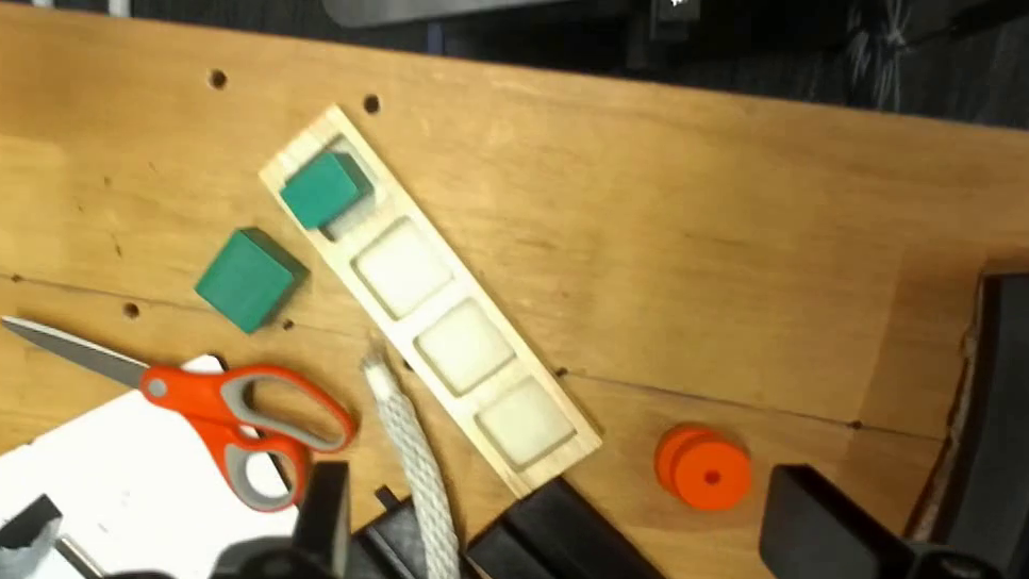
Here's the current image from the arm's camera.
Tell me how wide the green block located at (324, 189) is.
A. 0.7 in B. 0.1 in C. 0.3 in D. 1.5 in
D.
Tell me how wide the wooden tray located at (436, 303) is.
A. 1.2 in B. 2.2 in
B.
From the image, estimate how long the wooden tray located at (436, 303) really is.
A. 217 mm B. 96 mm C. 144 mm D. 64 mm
A.
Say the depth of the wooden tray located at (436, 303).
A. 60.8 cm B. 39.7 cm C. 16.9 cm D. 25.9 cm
B.
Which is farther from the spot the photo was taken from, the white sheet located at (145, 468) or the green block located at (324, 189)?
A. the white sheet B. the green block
A.
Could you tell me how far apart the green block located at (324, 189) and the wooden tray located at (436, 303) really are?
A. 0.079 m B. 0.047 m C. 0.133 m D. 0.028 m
A.
